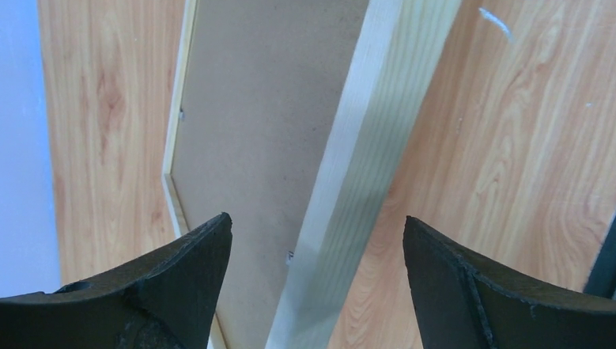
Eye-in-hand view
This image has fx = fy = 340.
Input: Depth to the point at column 119, row 92, please.
A. 4 in
B. 8 in
C. 18 in
D. 39 in
Output: C
Input: The point at column 472, row 126 from the point at column 580, row 233, distance?
A. 3 in
B. 4 in
C. 8 in
D. 1 in
Output: B
Input: Say which is nearer to the lens: the point at column 580, row 233 or the point at column 404, row 110.
A. the point at column 580, row 233
B. the point at column 404, row 110
Output: B
Input: Let me know the depth of the point at column 472, row 126.
A. 11 in
B. 6 in
Output: A
Input: i need the depth for the point at column 91, row 25
A. 8 in
B. 39 in
C. 18 in
D. 85 in
Output: C
Input: Does the point at column 305, row 320 or the point at column 568, row 277 sit farther from the camera?
A. the point at column 305, row 320
B. the point at column 568, row 277
Output: B
Input: How far are the point at column 305, row 320 and the point at column 568, row 277 from each other?
A. 6 in
B. 9 in
Output: B
